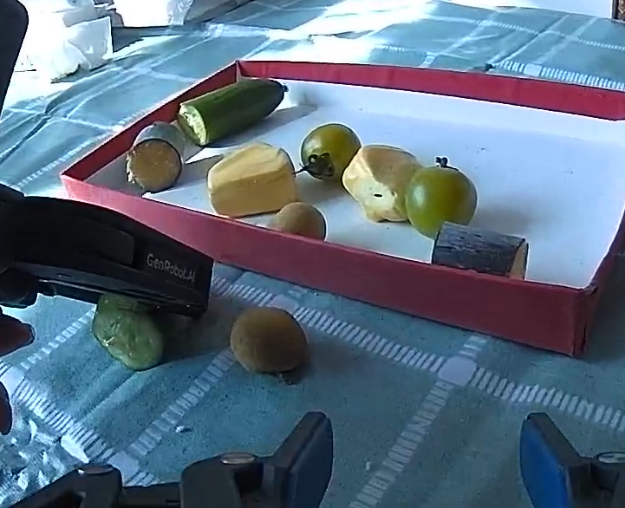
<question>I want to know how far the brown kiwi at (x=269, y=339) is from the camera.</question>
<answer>25.7 cm.</answer>
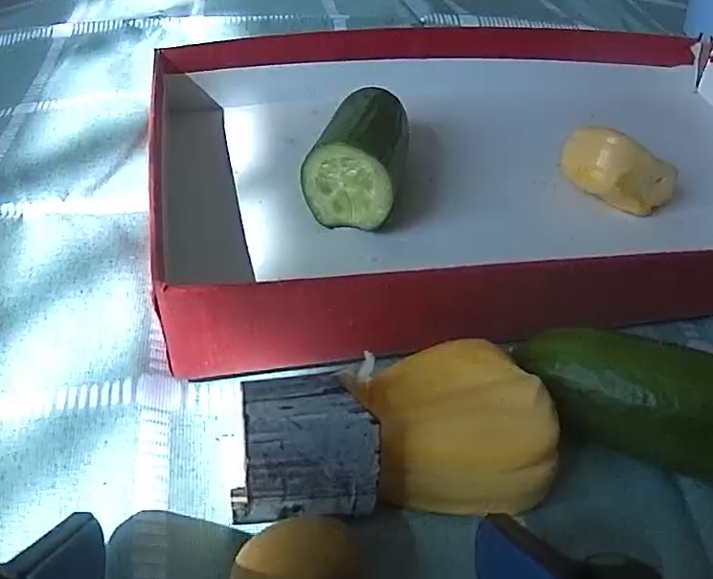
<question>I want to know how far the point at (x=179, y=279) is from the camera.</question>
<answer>23.2 cm.</answer>
